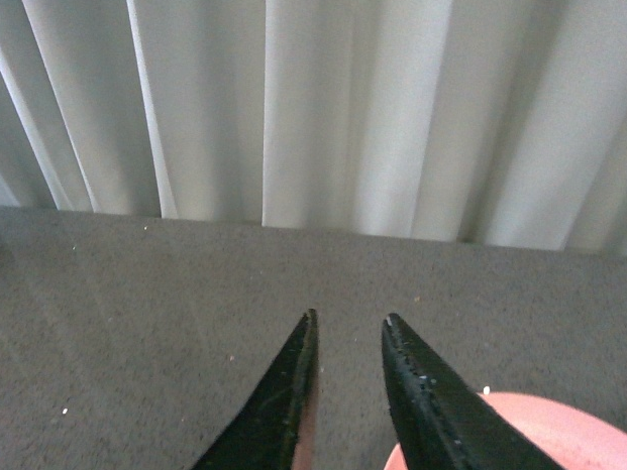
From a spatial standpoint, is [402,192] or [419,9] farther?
[402,192]

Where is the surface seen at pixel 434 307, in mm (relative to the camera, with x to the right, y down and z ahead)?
(133, 79, 443)

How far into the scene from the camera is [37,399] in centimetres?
33.9

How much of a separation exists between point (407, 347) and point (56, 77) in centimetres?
53.4

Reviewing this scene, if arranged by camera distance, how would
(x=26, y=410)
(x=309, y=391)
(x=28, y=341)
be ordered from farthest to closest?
(x=28, y=341)
(x=26, y=410)
(x=309, y=391)

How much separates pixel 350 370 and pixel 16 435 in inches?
10.90

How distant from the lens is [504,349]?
39.1 cm

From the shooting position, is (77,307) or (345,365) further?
(77,307)

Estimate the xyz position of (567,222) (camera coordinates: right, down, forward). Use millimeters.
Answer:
(319, -16, 503)

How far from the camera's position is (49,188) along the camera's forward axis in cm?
58.9

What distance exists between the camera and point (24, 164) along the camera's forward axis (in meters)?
0.58

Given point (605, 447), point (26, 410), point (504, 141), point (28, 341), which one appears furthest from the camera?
point (504, 141)

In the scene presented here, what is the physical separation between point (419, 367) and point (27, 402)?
389 millimetres

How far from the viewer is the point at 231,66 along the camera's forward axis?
46.9 centimetres

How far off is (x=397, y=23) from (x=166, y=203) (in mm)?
376

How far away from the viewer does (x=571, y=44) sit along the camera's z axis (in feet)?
1.32

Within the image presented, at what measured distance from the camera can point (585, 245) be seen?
53.7 cm

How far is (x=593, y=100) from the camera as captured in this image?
16.47 inches

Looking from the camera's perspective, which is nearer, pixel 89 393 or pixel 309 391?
pixel 309 391

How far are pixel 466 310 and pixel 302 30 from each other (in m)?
0.34

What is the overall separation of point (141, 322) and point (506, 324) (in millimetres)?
383

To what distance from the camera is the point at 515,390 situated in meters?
0.35

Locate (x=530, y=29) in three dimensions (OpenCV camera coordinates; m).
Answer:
(0.221, -0.210, 0.412)
